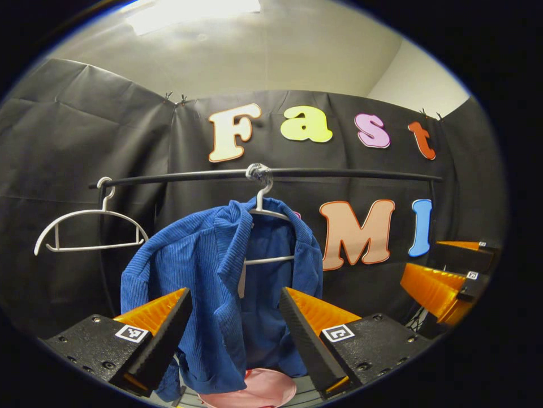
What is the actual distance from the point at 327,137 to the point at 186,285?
30.99 inches

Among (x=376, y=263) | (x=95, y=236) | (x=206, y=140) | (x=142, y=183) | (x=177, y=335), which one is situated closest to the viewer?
(x=177, y=335)

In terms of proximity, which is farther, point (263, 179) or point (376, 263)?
point (376, 263)

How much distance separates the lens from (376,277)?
24.11 inches

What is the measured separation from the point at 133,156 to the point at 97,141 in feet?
0.645

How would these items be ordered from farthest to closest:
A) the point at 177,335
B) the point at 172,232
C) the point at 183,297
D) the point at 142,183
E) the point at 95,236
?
the point at 95,236
the point at 142,183
the point at 172,232
the point at 183,297
the point at 177,335

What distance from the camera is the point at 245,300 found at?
28.1 cm

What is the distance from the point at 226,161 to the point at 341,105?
0.694 meters

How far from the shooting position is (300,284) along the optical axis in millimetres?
303

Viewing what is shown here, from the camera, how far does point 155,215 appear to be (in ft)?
2.371

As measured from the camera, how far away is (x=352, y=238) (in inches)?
24.43

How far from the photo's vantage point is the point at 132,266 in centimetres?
14.8

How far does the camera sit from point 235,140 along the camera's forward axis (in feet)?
2.514

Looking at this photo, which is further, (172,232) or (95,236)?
(95,236)

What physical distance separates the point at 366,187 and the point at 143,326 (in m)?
0.765

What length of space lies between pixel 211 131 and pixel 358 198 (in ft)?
2.478

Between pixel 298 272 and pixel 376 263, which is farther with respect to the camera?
pixel 376 263

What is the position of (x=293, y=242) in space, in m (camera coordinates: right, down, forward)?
(0.044, 0.084, 0.346)

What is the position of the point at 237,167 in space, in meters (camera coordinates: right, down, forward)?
(-0.142, -0.177, 0.745)

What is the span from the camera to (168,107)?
0.818 metres

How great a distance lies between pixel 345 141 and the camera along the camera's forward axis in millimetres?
730

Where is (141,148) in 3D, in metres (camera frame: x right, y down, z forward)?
(-0.566, -0.294, 0.620)

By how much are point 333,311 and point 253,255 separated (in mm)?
227
